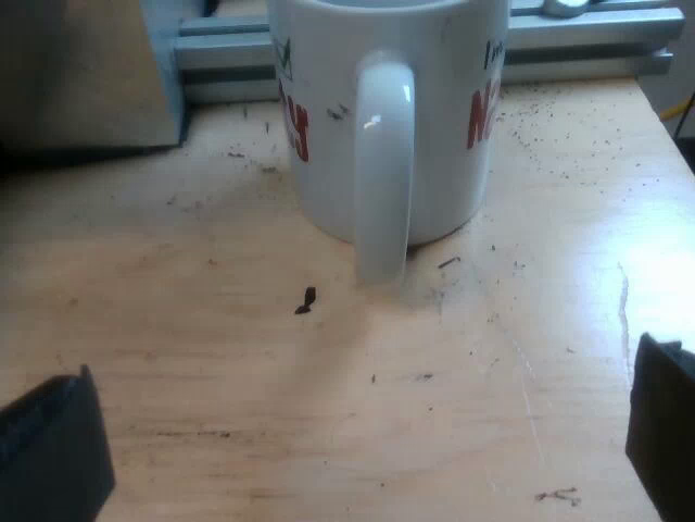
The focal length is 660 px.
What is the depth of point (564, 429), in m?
0.205
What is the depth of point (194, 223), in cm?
27.7
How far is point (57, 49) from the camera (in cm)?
27.1
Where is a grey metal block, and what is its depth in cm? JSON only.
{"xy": [86, 76], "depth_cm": 28.1}
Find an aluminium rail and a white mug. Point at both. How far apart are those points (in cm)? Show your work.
Aluminium rail: pixel (586, 49), depth ≈ 32.7 cm
White mug: pixel (391, 120), depth ≈ 18.8 cm
Gap across the image ≈ 12.2 cm
Depth gap = 32.7 - 18.8 = 13.9 cm
Total distance = sqrt(gap across the image^2 + depth gap^2) = sqrt(12.2^2 + 13.9^2) = 18.5 cm
